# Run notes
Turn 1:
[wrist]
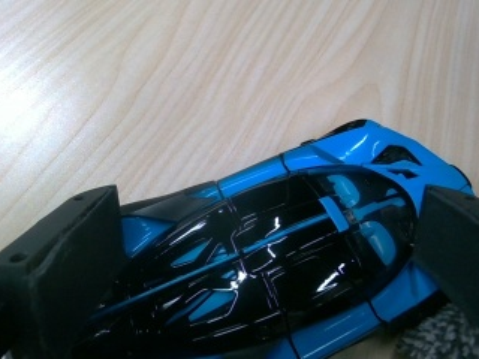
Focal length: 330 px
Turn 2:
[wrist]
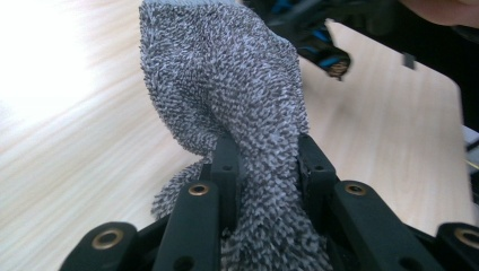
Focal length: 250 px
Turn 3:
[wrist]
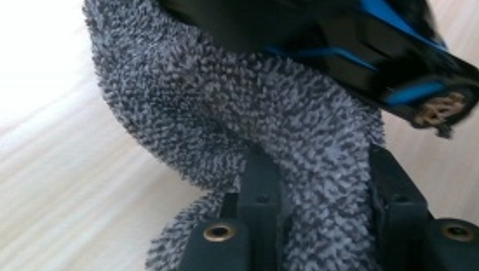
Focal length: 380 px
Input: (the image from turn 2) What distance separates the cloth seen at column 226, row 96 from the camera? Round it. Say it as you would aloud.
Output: ten centimetres
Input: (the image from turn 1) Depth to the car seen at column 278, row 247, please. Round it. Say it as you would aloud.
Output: nine centimetres
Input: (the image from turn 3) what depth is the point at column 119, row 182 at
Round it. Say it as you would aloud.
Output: nineteen centimetres
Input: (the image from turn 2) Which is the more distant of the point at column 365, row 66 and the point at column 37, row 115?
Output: the point at column 365, row 66
